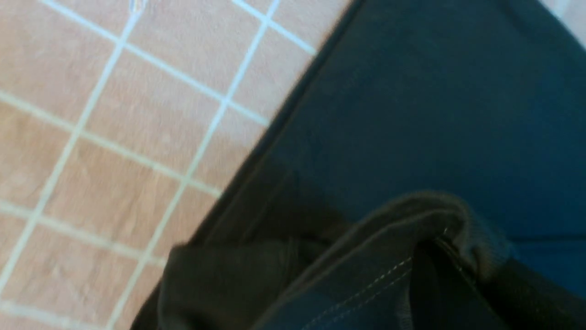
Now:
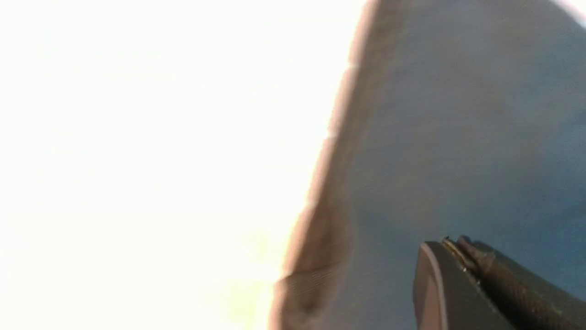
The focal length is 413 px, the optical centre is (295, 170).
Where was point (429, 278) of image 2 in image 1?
on the gripper
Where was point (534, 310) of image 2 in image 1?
on the gripper
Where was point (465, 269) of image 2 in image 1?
on the gripper
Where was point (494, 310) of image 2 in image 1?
on the gripper
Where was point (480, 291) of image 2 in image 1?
on the gripper
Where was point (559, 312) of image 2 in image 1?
on the gripper
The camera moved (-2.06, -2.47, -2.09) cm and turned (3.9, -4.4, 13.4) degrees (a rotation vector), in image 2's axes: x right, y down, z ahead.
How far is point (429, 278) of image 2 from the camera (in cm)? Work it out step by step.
In image 1: it moves with the camera, so can't triangulate
Depth by eye: about 10.7 cm
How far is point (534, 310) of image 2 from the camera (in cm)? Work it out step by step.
In image 1: it moves with the camera, so can't triangulate
Depth by eye: about 8.6 cm
